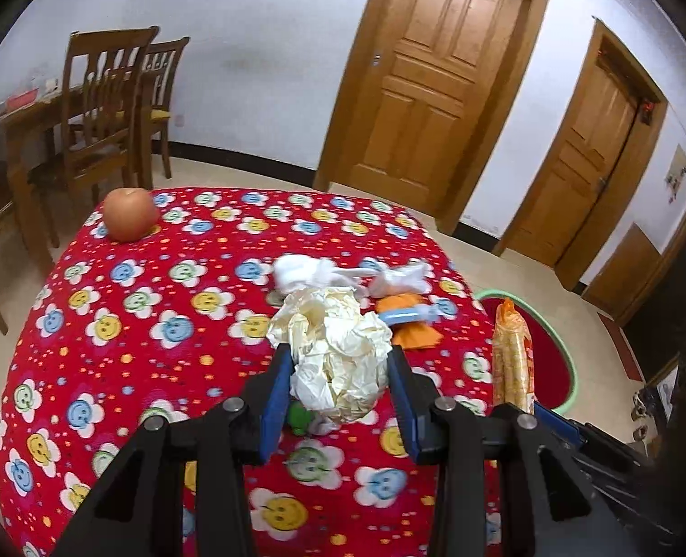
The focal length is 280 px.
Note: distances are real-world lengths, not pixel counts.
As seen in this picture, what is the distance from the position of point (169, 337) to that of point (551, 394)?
499 millimetres

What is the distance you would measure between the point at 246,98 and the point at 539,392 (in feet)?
6.331

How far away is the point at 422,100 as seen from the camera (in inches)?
57.21

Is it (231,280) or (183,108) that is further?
(183,108)

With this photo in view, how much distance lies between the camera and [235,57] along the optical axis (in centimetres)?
122.4

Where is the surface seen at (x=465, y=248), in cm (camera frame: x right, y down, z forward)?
(81.8, -20.3, 173.7)

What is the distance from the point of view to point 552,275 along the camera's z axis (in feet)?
6.409

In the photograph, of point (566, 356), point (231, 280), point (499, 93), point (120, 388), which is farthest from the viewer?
point (499, 93)

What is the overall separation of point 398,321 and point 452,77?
1.798 metres

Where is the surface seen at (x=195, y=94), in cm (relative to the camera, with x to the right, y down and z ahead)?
(-100.2, -125.0, 138.4)

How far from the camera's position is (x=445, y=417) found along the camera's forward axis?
0.067 m

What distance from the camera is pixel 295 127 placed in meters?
1.517

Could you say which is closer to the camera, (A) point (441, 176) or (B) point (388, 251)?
(B) point (388, 251)

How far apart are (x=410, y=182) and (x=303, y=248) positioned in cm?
170.1

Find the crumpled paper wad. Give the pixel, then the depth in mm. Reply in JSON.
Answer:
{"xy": [335, 348], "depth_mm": 103}

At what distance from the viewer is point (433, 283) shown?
0.351m

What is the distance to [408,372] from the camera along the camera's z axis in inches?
3.74

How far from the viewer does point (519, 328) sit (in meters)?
0.129
